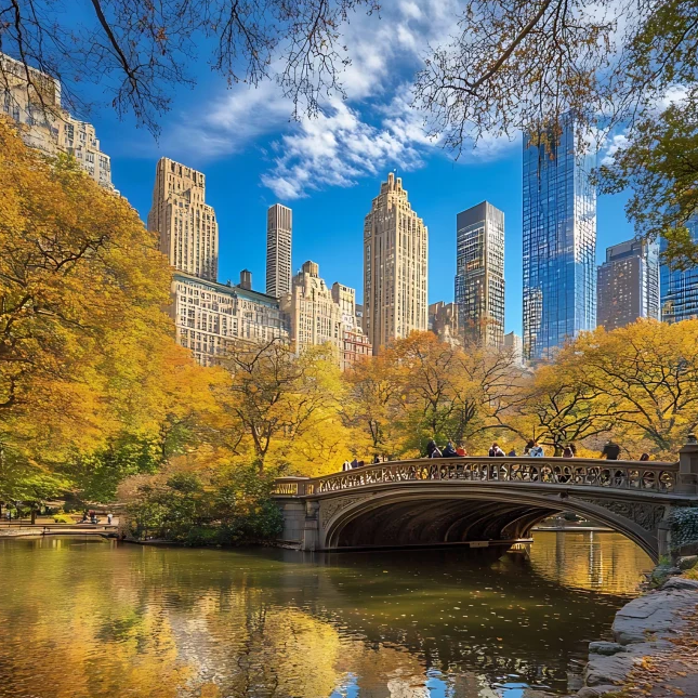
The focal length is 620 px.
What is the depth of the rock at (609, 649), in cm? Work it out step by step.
Opposite edges: (588, 646), (625, 650)
True span ≈ 41.0 cm
Apparent span = √((625 - 588)² + (650 - 646)²) = 37 px
Depth = focal length · true span / apparent span = 620 · 41.0 / 37 = 687.0 cm
